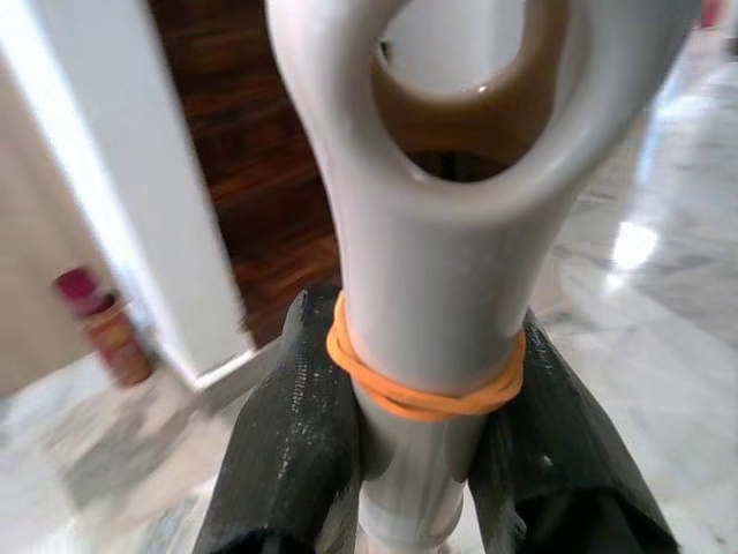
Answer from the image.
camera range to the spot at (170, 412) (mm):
1036
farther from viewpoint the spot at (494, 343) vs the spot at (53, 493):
spot at (53, 493)
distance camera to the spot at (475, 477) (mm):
70
